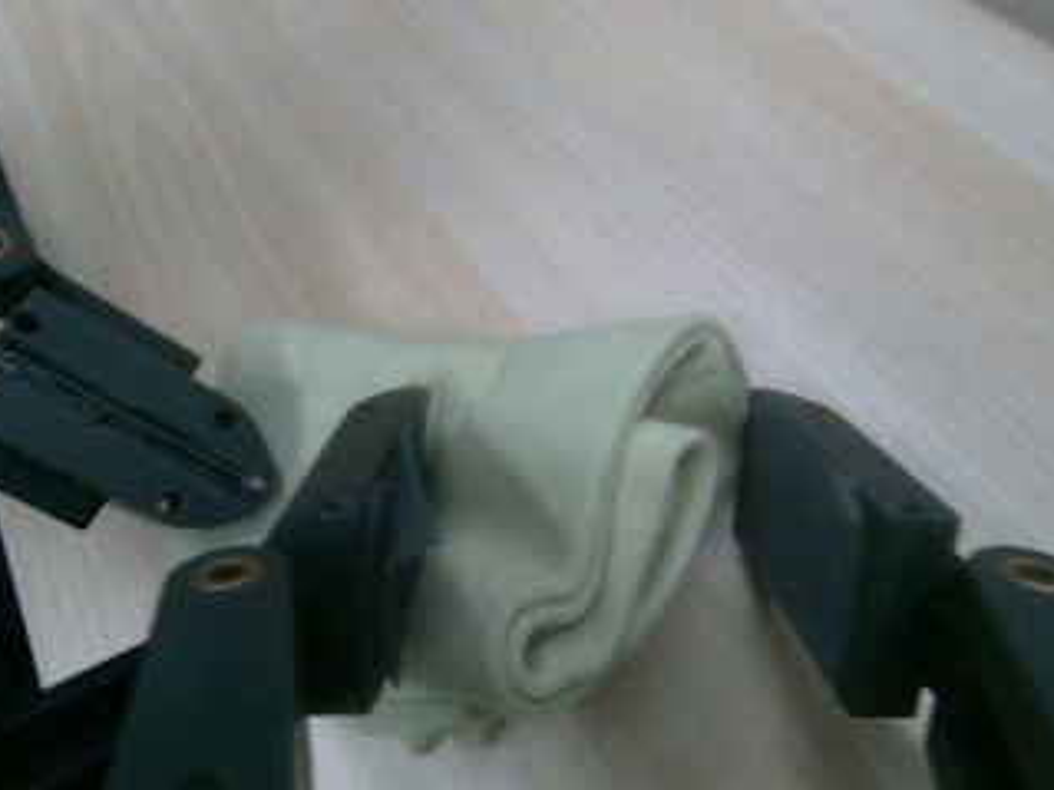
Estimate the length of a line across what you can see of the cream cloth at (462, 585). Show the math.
Physical span ≈ 5.2 cm
Endpoints: (461, 343), (464, 730)
Span in pixels = √((464 - 461)² + (730 - 343)²) = 387 px
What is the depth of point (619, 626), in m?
0.082
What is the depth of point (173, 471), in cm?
9.5
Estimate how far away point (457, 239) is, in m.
0.143
